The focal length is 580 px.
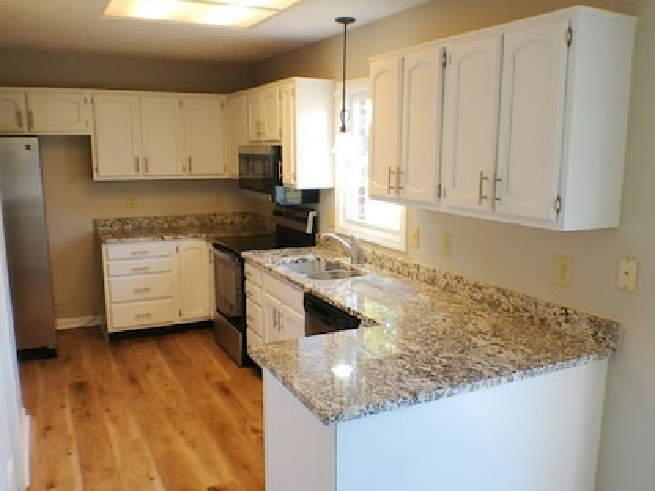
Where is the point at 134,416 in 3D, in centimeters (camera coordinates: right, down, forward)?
(-119, 105, 355)

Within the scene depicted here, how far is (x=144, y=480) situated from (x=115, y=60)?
12.2ft

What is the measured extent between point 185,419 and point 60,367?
4.73 ft

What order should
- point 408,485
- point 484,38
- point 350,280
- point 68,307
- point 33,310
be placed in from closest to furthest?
point 408,485
point 484,38
point 350,280
point 33,310
point 68,307

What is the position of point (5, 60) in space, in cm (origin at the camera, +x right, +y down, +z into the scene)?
(-261, -150, 476)

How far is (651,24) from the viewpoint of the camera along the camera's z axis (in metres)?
1.97

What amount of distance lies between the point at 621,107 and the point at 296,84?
2342 mm

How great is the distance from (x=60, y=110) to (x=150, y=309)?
5.81ft

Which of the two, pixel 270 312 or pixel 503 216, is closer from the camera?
pixel 503 216

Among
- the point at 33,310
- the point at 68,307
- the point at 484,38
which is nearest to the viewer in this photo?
the point at 484,38

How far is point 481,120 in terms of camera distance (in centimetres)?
228

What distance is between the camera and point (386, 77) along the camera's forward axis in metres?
2.80

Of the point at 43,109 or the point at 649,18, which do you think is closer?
the point at 649,18

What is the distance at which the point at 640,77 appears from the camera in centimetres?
201

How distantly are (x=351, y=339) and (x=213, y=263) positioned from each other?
2.87m

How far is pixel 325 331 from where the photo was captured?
294cm

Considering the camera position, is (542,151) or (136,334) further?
(136,334)

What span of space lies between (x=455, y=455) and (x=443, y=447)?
0.23 ft

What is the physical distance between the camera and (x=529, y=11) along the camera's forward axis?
246cm

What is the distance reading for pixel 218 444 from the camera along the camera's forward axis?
126 inches

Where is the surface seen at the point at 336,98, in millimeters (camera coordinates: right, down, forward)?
(62, -1018, 4009)

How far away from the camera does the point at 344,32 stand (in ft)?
12.5

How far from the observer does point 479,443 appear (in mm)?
1975
